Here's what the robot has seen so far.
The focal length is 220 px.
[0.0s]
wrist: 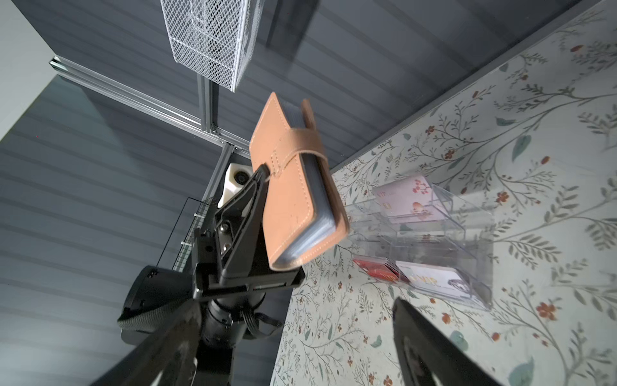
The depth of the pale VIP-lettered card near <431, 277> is 11 inches.
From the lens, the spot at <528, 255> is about 9 inches away.
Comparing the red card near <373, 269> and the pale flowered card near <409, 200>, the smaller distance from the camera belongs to the pale flowered card.
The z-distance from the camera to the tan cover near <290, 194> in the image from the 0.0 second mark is 5 inches.
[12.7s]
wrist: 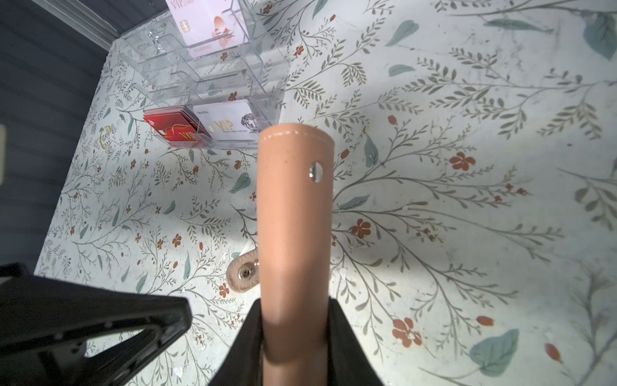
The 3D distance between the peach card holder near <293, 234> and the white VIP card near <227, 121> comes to 8 inches.
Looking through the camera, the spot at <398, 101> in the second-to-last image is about 19 inches away.
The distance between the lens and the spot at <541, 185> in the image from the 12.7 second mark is 6 inches.
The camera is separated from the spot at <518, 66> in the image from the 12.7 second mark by 6 inches.
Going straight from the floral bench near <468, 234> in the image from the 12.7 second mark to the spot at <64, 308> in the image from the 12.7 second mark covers 9 inches.
